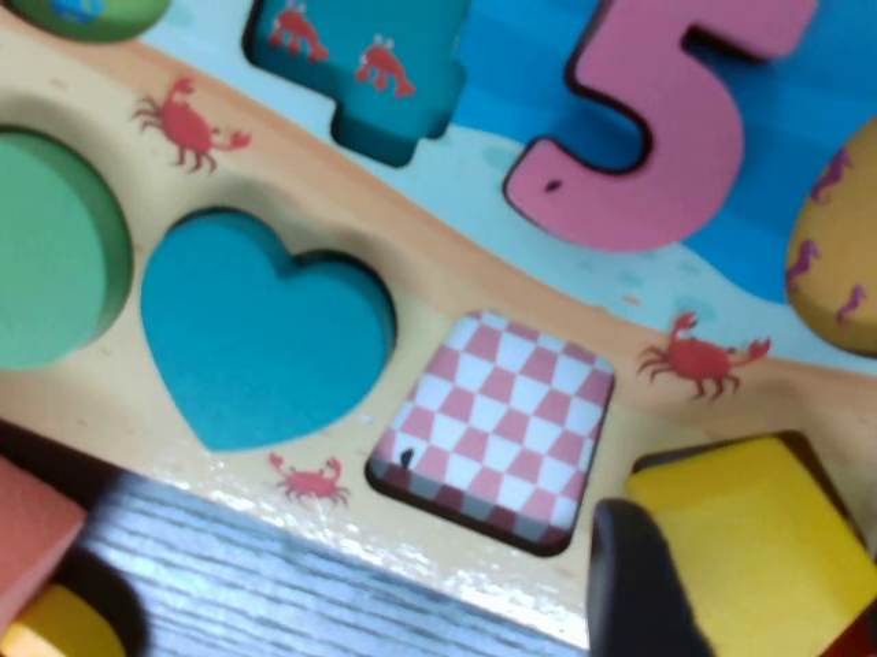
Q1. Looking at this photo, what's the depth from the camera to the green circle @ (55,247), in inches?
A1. About 3.7 inches

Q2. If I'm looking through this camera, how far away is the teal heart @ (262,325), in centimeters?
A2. About 9.2 centimeters

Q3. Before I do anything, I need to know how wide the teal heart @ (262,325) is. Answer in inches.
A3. About 1.1 inches

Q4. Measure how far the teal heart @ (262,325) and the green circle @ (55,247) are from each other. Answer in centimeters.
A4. About 2.4 centimeters

